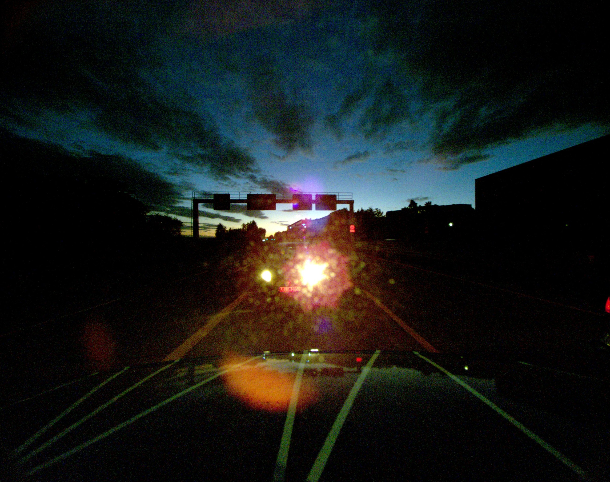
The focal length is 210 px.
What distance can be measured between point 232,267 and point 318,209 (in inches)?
735

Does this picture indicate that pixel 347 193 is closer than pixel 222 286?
No

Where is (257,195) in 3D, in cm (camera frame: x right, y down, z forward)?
(-672, -658, 2931)

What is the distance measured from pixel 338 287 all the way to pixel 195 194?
91.7ft

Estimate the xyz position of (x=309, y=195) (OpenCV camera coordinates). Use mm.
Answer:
(499, -6806, 30321)

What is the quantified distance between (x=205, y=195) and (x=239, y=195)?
457 centimetres

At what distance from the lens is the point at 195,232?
28746 mm

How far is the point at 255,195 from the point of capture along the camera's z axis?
29.2 meters

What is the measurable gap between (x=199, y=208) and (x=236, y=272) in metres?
21.8

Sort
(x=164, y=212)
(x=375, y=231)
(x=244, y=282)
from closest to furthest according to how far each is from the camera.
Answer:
1. (x=244, y=282)
2. (x=164, y=212)
3. (x=375, y=231)

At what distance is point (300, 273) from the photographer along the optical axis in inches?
209

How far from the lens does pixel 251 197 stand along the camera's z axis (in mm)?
29174

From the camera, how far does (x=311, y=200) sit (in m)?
29.4

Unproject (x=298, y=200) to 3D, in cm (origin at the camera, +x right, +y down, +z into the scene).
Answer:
(-98, -591, 2936)

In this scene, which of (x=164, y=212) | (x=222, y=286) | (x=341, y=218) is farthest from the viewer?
(x=341, y=218)

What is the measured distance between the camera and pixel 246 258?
21.8 metres

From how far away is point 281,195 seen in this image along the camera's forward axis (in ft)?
95.7

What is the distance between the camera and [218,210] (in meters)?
29.8

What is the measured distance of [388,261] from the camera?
1418cm

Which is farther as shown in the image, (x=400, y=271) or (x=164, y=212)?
(x=164, y=212)

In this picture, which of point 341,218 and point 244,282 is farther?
point 341,218

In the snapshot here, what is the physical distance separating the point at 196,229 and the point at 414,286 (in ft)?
93.5

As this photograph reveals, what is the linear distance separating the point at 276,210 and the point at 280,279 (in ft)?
84.9
